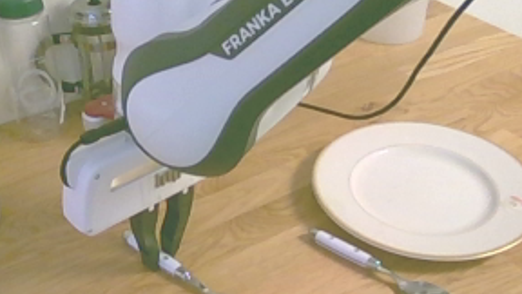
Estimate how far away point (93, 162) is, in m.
0.578
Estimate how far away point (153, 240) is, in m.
0.692
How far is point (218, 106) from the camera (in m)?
0.426
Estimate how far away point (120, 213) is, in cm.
62.5
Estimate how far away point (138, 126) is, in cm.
45.6
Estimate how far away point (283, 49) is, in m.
0.394
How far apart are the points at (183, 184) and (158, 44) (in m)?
0.243
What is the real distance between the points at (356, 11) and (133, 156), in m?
0.282
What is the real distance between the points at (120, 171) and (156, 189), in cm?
5.5
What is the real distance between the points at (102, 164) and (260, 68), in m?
0.218
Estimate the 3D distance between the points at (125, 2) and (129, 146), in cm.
12.5
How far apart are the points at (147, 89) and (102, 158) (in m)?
0.154
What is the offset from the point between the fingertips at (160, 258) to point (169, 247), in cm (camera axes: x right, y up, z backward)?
1.0, 1.1, 0.2
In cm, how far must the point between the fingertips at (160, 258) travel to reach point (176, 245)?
2.5
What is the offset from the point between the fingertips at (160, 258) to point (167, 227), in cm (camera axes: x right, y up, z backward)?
0.9, 3.3, 1.5
